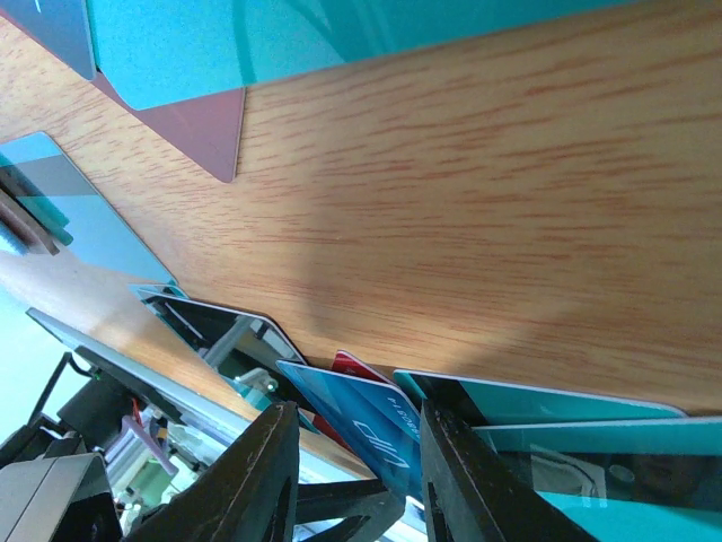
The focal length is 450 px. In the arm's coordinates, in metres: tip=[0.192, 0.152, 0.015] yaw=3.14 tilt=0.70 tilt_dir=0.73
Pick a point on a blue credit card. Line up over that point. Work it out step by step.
Blue credit card: at (369, 412)
Going straight down, the gripper lands at: (382, 390)
Gap right in the image ≈ -0.003 m
Gap up in the image ≈ -0.017 m
Image right, in the arm's axes = (cos(yaw), sin(yaw)) = (cos(3.14), sin(3.14)) = (-1.000, 0.002)
Image up, in the arm's axes = (-sin(yaw), cos(yaw)) = (-0.002, -1.000)
Move = gap right × image right + gap up × image up = -0.003 × (-1.000, 0.002) + (-0.017) × (-0.002, -1.000) = (0.003, 0.017) m
Goal = tip + move = (0.192, 0.152) + (0.003, 0.017) = (0.195, 0.169) m
Length of the move = √(0.003² + 0.017²) = 0.017 m
Lined up before moving (within 0.02 m)? 0.017 < 0.02, so yes
